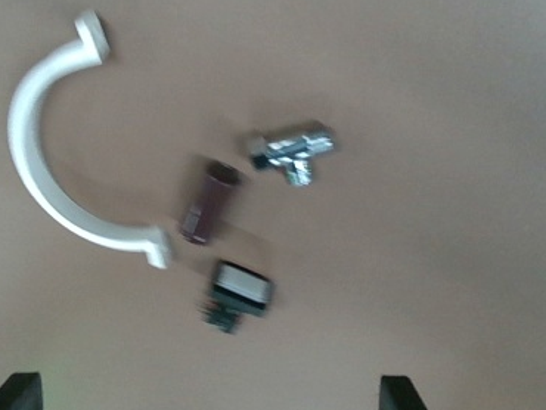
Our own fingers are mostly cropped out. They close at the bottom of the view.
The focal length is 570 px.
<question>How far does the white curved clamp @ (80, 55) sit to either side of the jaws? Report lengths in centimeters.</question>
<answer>10.6 centimetres to the left.</answer>
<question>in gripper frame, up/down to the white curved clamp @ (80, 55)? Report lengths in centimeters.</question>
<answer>13.6 centimetres up.</answer>
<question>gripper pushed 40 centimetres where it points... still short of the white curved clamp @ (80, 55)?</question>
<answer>No.</answer>
